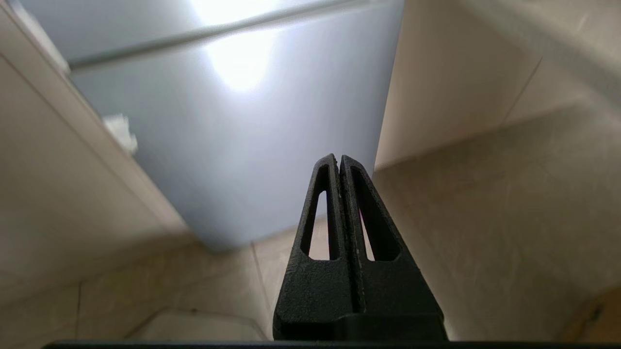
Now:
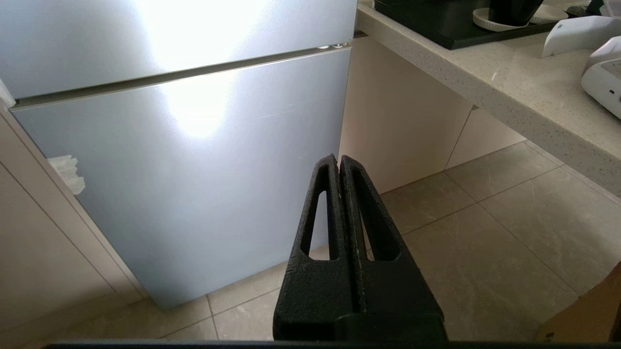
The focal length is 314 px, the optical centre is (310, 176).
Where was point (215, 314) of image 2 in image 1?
[259, 259]
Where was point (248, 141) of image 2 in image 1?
[291, 99]
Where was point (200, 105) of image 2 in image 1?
[242, 62]
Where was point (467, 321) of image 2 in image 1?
[508, 285]
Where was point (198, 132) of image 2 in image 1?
[241, 90]
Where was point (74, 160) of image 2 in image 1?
[126, 118]
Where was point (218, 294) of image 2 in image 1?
[262, 241]
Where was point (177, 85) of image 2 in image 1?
[219, 41]
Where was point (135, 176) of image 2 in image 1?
[182, 134]
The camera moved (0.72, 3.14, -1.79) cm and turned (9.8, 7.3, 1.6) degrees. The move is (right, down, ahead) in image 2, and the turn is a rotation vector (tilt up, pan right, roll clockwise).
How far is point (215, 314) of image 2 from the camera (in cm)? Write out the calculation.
Match in image 1: (259, 259)
Lens distortion: small
Corrected for the turn = (259, 259) rotated by (-9.8, -7.3, -1.6) degrees = (215, 326)
Disparity in y = 326 - 314 = 12 px
Pixels from centre = 326 - 176 = 150 px
Depth = (focal length * move down - pixels from centre * move ahead) / disparity = (314 * 3.14 - 150 * (-1.79)) / 12 = (985.96 - (-268.5)) / 12 = 1254.46 / 12 = 104.5 cm
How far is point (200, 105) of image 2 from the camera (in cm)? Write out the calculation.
Match in image 1: (242, 62)
Lens distortion: small
Corrected for the turn = (242, 62) rotated by (-9.8, -7.3, -1.6) degrees = (200, 119)
Disparity in y = 119 - 105 = 14 px
Pixels from centre = 119 - 176 = -57 px
Depth = (focal length * move down - pixels from centre * move ahead) / disparity = (314 * 3.14 - (-57) * (-1.79)) / 14 = (985.96 - 102.03) / 14 = 883.93 / 14 = 63.1 cm
